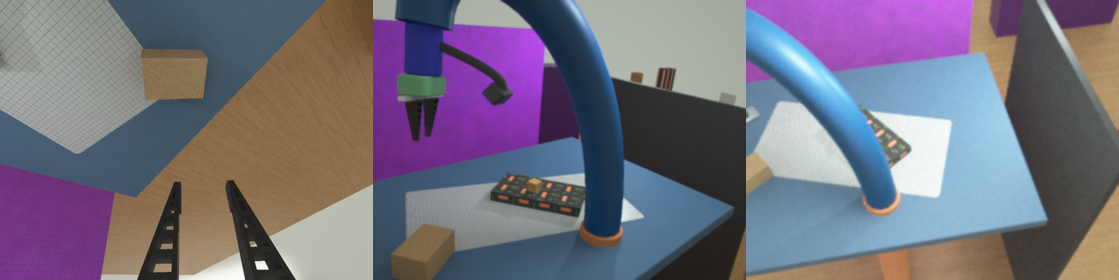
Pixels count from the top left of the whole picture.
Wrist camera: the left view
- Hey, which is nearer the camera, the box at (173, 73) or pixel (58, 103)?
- That's the box at (173, 73).
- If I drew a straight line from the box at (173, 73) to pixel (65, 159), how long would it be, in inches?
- Approximately 12 in.
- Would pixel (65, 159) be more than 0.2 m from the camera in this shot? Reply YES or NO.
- YES.
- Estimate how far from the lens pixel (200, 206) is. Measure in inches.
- Its depth is about 101 in.
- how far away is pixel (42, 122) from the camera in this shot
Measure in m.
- Its depth is about 0.32 m.
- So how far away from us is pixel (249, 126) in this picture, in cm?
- Its depth is about 169 cm.
